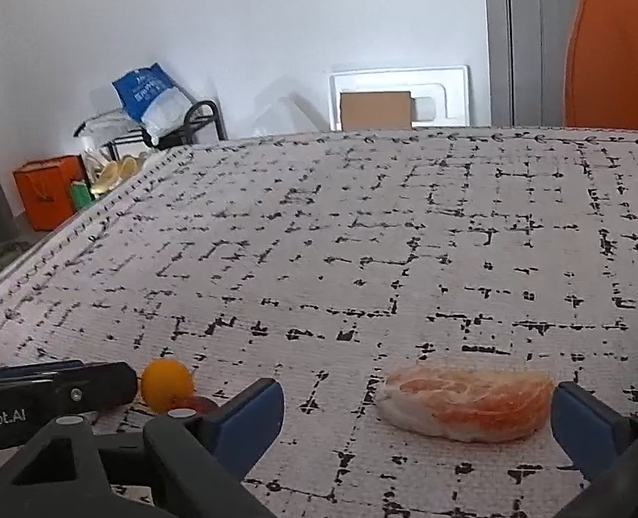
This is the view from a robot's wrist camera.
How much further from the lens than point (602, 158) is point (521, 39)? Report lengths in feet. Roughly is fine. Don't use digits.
Three feet.
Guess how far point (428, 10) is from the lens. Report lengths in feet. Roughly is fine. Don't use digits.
Five feet.
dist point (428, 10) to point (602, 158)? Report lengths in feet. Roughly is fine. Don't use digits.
Four feet.
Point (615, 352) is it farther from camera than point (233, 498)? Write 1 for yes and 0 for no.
1
